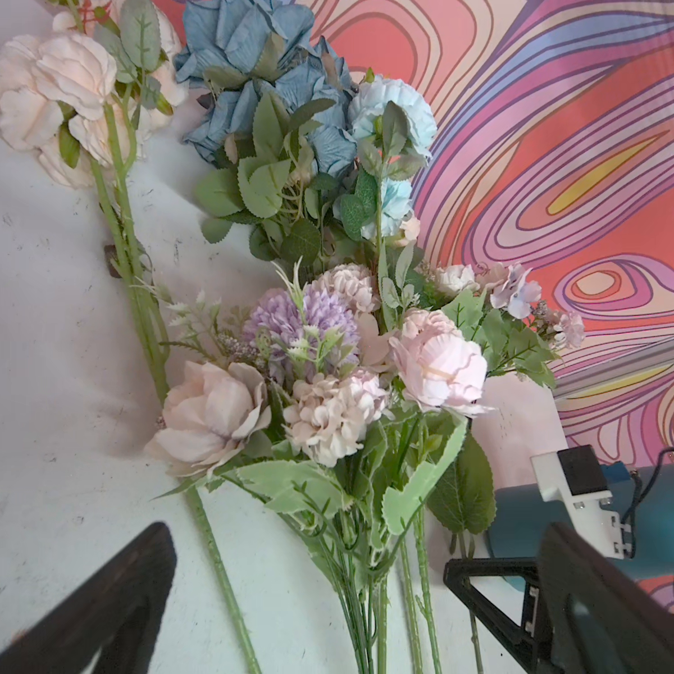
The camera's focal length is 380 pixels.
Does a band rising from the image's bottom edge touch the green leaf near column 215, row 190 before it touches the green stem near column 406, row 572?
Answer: No
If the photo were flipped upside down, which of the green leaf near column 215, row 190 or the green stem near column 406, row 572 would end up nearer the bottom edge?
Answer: The green leaf
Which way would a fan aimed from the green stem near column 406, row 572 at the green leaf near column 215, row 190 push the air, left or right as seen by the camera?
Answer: Left
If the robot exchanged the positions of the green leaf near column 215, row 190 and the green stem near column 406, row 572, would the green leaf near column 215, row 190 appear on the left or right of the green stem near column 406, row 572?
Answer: Right
